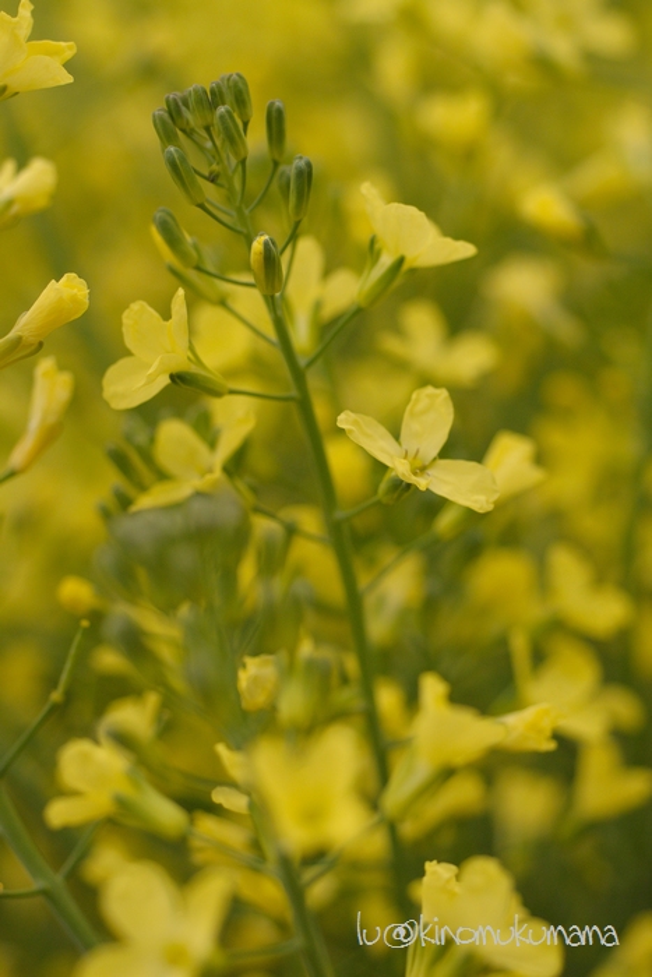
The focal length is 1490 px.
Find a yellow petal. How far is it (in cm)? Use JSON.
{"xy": [426, 423], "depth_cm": 17.8}
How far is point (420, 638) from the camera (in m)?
0.219
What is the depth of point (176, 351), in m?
0.172
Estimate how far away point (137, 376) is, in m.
0.175
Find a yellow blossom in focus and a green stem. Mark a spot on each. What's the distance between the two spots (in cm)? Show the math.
Yellow blossom in focus: at (425, 451), depth ≈ 17.8 cm
Green stem: at (332, 335), depth ≈ 17.6 cm
Offset in the image plane ≈ 1.8 cm
Depth offset = 17.8 - 17.6 = 0.2 cm
Straight-line distance = sqrt(offset in the image plane^2 + depth offset^2) = sqrt(1.8^2 + 0.2^2) = 1.8 cm
